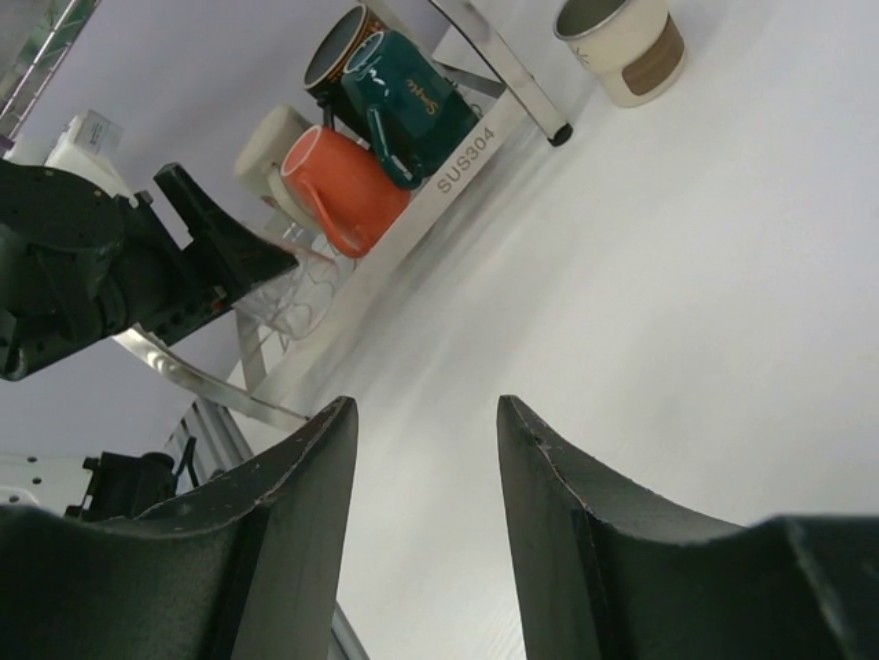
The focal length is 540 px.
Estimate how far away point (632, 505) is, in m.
0.077
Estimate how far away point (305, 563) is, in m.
0.089
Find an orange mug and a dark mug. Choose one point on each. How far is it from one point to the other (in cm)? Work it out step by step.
Orange mug: at (334, 175), depth ≈ 47.2 cm
Dark mug: at (416, 116), depth ≈ 46.1 cm
Difference in the image plane ≈ 8.7 cm
Depth difference = 47.2 - 46.1 = 1.1 cm
Straight-line distance = √(difference in the image plane² + depth difference²) = √(8.7² + 1.1²) = 8.8 cm
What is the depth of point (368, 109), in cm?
45.3
